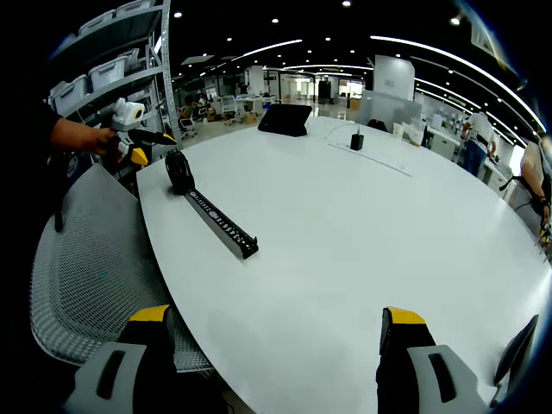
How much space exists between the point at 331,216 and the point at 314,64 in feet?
20.103

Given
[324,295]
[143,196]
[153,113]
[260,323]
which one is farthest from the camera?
[153,113]

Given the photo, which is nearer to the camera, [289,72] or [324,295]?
[324,295]

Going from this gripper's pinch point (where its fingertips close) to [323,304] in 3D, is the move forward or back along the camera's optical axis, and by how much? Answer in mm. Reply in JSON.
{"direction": "forward", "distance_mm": 52}

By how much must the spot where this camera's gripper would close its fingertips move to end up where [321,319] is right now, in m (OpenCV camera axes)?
(0.041, 0.043, 0.039)

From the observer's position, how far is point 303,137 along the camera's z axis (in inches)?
24.26

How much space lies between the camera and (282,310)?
175 millimetres

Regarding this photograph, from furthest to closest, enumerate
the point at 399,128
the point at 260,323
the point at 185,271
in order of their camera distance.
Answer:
the point at 399,128 → the point at 185,271 → the point at 260,323

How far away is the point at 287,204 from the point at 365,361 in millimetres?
258

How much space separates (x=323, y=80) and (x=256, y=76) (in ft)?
6.590

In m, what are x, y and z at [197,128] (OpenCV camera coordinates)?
(-1.912, -2.140, 3.705)

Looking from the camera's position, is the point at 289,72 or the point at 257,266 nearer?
the point at 257,266

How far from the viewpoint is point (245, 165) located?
0.440 meters

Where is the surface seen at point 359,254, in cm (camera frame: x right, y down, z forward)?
(10.9, 4.8, 22.5)

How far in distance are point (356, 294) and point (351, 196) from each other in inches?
7.88

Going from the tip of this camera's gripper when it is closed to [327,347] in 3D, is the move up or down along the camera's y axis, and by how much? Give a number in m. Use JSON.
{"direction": "down", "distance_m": 0.064}

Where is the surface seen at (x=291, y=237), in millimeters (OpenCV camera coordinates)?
(20, 27, 253)

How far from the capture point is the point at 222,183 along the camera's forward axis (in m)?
0.373

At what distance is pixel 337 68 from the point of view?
13.023 ft

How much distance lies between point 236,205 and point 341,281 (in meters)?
0.210

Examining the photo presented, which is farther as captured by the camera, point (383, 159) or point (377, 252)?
point (383, 159)

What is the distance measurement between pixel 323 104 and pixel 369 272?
18.033ft

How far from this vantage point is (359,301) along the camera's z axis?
17.6cm

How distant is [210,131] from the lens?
10.921ft

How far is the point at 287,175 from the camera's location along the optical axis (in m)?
0.390

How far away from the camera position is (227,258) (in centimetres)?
22.9

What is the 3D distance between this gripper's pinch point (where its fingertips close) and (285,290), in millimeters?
71
